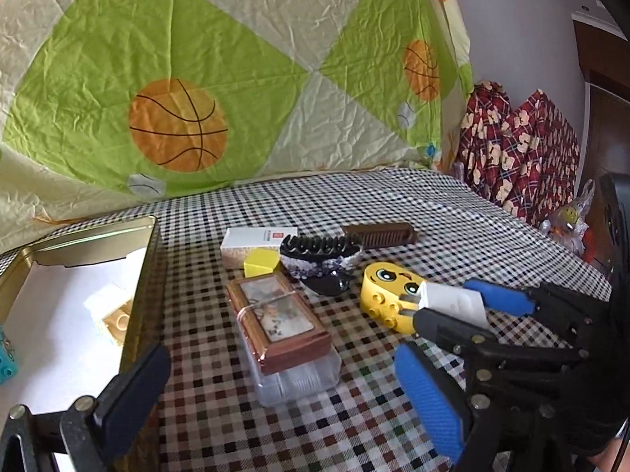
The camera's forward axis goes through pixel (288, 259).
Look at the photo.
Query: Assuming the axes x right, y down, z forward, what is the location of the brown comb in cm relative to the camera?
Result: 10.8, -3.4, 29.4
